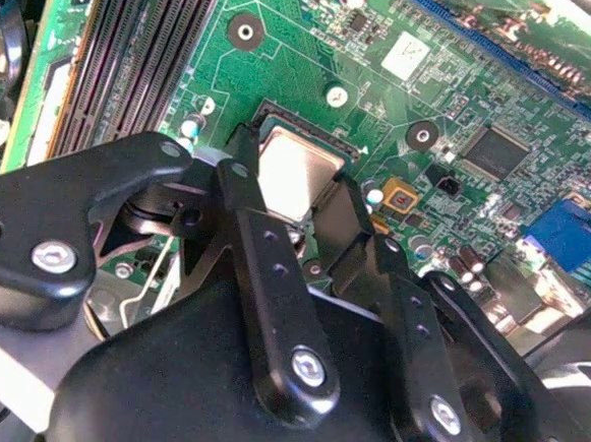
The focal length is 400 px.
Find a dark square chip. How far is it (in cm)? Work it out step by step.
Location: (492, 151)
Endpoints: (483, 172), (507, 135)
Span in the image = sqrt((507 - 483)**2 + (172 - 135)**2) = 44 px
Real span ~ 1.6 cm
Depth = focal length * real span / span in the image = 400 * 1.6 / 44 = 14.5 cm
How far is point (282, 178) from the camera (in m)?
0.153
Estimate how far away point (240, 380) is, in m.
0.063
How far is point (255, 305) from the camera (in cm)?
7.1
